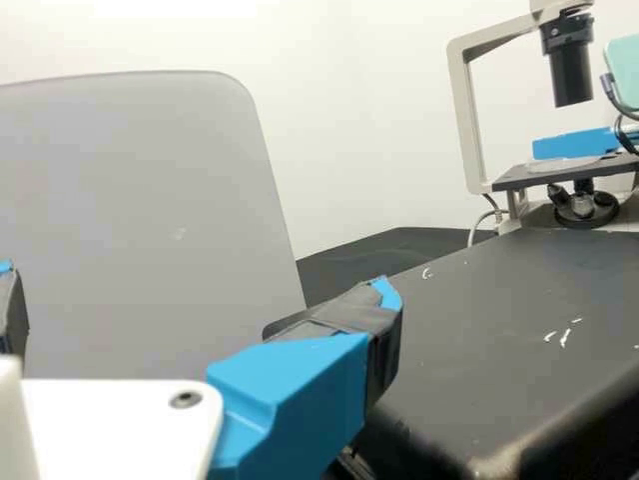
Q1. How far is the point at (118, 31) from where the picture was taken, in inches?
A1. approximately 39.3 inches

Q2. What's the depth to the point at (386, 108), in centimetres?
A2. approximately 128.5 centimetres

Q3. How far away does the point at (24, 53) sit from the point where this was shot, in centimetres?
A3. approximately 91.6 centimetres

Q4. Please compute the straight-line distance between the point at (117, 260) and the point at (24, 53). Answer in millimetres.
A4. approximately 805 millimetres

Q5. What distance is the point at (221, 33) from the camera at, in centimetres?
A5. approximately 111.1 centimetres

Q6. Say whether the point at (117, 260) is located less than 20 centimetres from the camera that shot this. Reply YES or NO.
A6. NO

